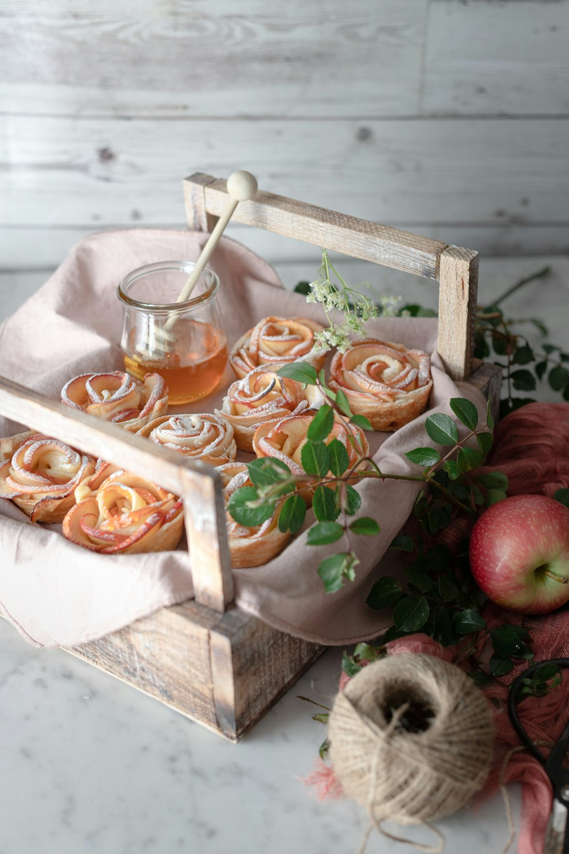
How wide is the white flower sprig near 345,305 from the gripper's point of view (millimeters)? roughly 48 mm
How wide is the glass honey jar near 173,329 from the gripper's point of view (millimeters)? roughly 67 mm
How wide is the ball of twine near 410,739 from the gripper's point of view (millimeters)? roughly 80 mm
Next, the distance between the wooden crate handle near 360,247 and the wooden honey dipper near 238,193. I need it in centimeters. Just about 8.6 cm.
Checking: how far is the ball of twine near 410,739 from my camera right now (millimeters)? Maybe 622 mm.
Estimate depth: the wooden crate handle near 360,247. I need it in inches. Close to 33.0 in.
